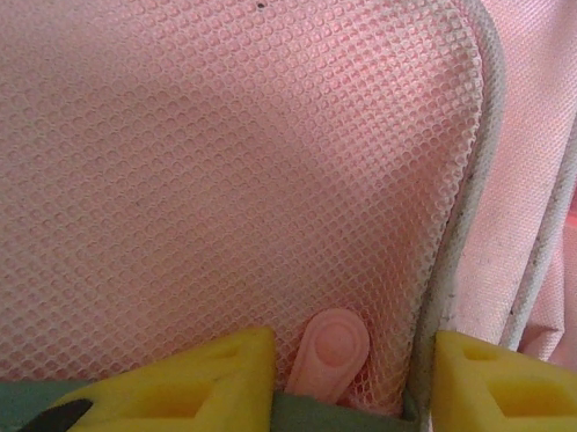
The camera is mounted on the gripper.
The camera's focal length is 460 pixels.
Report the depth value at the pink zip puller at pixel (334, 351). Roughly is fine.

8 cm

